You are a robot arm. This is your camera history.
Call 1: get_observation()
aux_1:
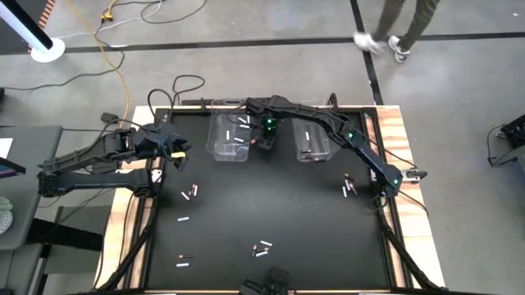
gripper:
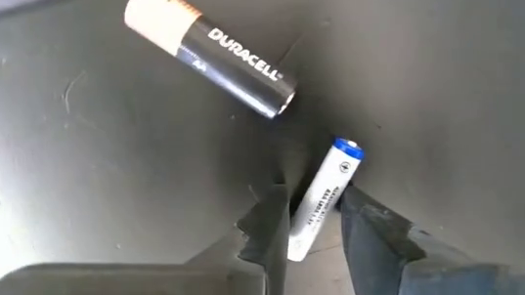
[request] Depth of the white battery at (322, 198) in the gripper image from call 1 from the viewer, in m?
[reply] 0.10 meters
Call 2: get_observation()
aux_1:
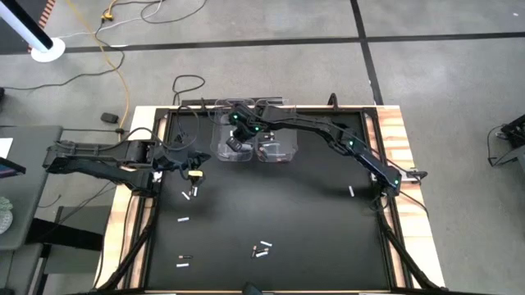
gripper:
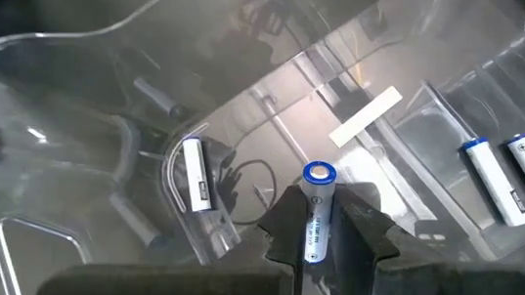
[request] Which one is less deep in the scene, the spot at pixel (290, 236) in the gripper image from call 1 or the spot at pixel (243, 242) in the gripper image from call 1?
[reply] the spot at pixel (243, 242) in the gripper image from call 1
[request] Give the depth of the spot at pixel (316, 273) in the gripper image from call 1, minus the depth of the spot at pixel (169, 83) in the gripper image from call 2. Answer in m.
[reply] -0.11 meters
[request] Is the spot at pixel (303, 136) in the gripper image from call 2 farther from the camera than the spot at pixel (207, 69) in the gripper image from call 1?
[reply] yep
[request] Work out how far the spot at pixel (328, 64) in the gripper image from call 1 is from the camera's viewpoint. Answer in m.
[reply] 0.09 meters
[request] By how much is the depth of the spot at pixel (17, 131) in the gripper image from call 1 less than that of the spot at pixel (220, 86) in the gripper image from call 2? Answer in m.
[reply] 0.11 meters
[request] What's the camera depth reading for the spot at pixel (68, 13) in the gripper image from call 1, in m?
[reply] 0.09 meters
